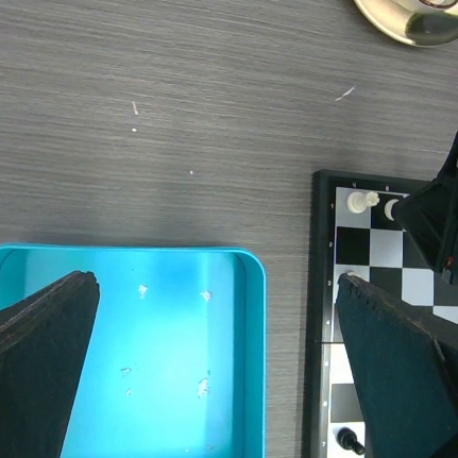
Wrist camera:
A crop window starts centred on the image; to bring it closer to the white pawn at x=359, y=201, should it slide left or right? right
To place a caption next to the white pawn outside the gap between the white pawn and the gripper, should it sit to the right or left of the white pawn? right
